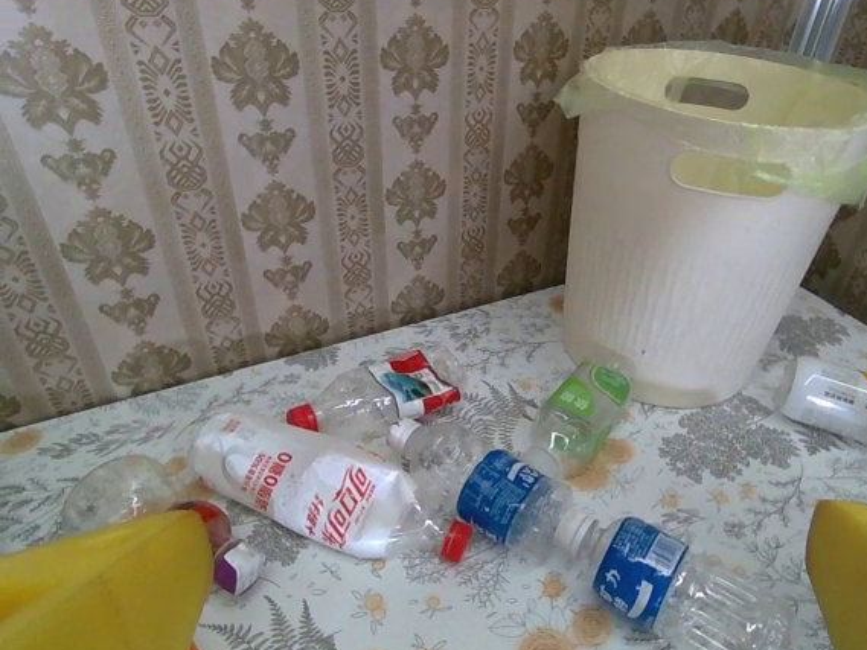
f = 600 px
Moving the white-and-red labelled bottle toward the bin at pixel <716, 212>: up or down, as seen in the picture? up
Would going 500 mm forward take the gripper's fingertips beyond the white-and-red labelled bottle? True or false? true
Toward which side of the photo does the white-and-red labelled bottle have to be moved to sit in line with the gripper? right
Should the robot move its gripper left or right to line up with the bin at pixel <716, 212>? right
